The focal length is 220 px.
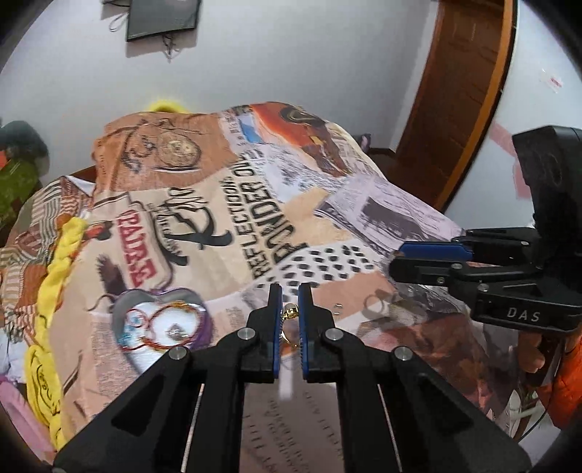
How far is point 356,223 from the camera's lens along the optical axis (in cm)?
31.1

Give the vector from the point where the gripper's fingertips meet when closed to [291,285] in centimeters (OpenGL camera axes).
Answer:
(0.0, -1.2, -7.7)

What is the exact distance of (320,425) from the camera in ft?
0.374

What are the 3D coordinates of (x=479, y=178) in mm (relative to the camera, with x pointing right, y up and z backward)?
(1015, 308, -862)

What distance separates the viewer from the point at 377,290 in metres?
0.214

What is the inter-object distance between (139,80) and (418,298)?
1502mm

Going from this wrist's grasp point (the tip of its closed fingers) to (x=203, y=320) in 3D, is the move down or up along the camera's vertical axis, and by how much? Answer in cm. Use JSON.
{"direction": "down", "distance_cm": 4.3}

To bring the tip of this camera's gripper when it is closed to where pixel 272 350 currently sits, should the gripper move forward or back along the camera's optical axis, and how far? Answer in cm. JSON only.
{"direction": "back", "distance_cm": 5.6}

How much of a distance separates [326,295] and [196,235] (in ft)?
0.573

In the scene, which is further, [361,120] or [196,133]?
[361,120]

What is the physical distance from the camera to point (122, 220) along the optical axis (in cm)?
25.9

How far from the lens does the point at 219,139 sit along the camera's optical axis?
1.987ft

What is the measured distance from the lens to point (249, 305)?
0.704 ft

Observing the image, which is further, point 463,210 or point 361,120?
point 361,120

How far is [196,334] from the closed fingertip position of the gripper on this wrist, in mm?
102

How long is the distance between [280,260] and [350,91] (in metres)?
1.749

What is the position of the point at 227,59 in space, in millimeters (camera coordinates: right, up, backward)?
(-375, 1034, -974)

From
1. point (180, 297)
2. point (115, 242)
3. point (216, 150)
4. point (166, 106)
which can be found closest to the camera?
point (180, 297)

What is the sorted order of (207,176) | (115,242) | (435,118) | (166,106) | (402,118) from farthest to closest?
(402,118) → (435,118) → (166,106) → (207,176) → (115,242)

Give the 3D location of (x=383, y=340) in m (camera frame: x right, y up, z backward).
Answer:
(0.082, -0.094, -0.172)

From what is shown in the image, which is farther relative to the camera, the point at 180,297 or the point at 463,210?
the point at 463,210

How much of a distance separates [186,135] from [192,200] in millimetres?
315

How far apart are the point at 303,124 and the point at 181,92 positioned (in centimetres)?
90.8

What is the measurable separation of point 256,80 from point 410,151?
1.562m

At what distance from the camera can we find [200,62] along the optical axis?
91.7 cm

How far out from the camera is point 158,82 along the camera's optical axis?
882 millimetres

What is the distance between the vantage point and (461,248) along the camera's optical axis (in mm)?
130
